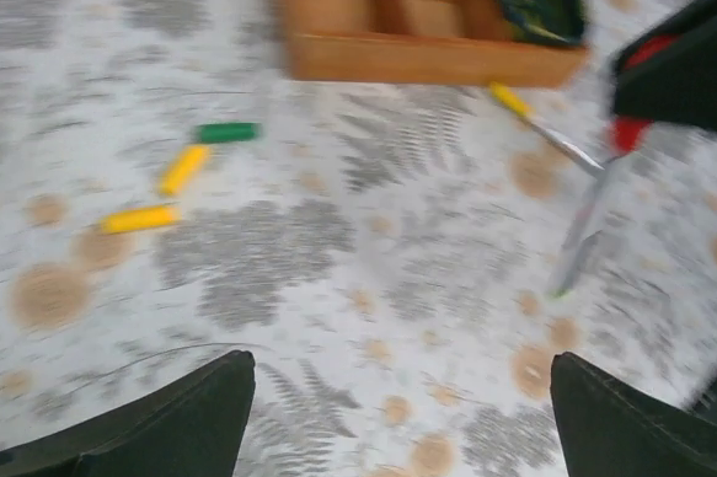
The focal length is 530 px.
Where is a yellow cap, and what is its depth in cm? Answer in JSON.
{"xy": [504, 95], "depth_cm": 46.4}
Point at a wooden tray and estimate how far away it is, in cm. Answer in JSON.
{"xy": [363, 37], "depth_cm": 38.1}
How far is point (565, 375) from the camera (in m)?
0.137
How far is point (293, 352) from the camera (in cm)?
34.6
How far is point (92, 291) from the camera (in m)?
0.315
